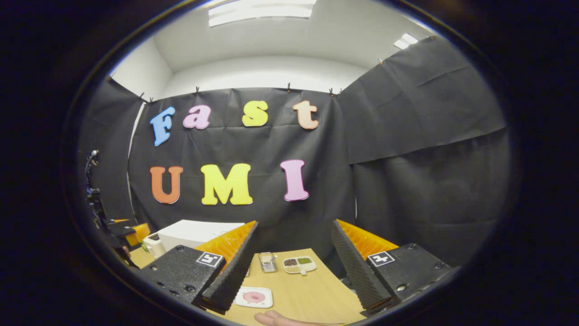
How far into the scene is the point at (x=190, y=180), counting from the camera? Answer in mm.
Around 808 millimeters.

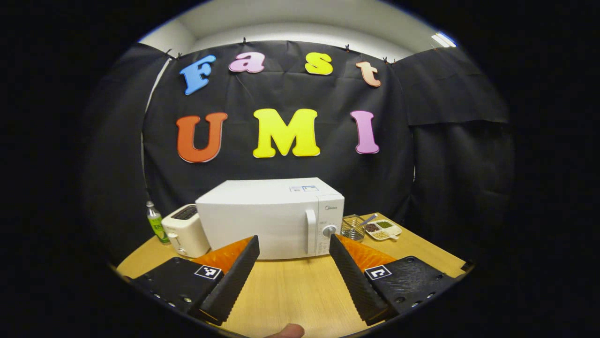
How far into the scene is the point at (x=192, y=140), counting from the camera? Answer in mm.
Around 646 millimeters.

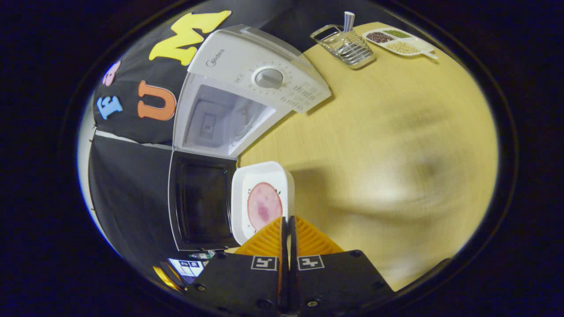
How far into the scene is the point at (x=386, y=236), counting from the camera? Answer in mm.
Around 130 millimeters.

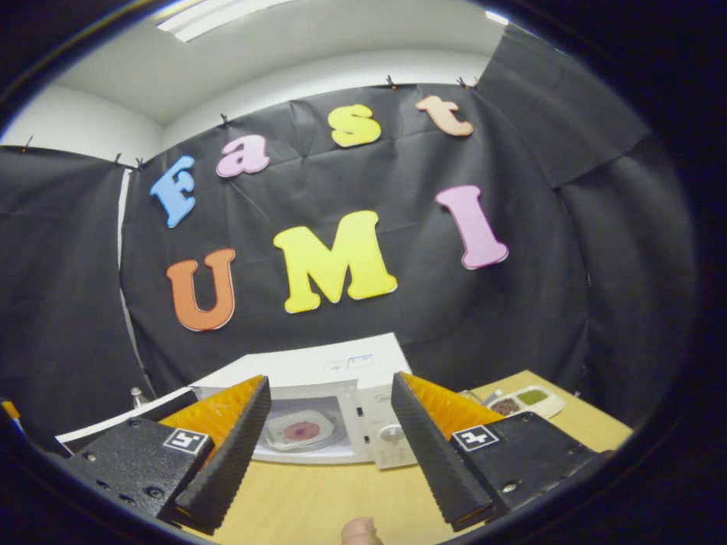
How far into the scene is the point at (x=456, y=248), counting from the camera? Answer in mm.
Around 716 millimeters.

